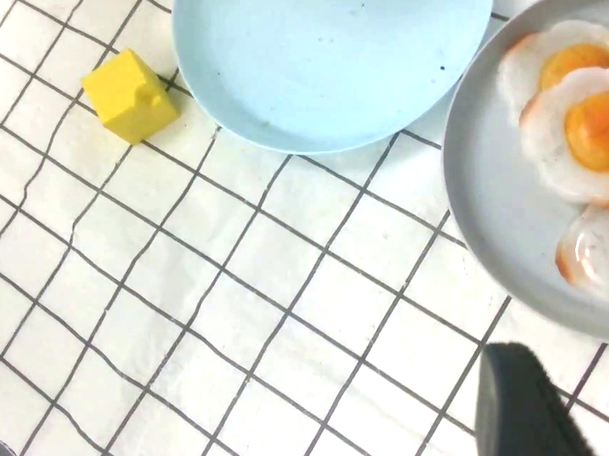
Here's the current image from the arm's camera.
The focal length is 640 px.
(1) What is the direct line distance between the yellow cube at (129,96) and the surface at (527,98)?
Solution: 0.220 m
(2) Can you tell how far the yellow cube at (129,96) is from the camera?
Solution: 0.372 m
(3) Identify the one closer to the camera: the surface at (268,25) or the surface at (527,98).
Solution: the surface at (527,98)
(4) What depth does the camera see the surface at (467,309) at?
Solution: 0.327 m
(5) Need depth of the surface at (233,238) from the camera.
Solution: 0.371 m
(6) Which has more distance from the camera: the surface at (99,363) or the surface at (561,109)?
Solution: the surface at (99,363)
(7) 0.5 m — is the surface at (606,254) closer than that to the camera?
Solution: yes
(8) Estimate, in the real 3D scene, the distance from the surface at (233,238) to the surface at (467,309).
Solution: 0.137 m
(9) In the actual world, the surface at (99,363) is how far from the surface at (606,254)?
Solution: 0.282 m
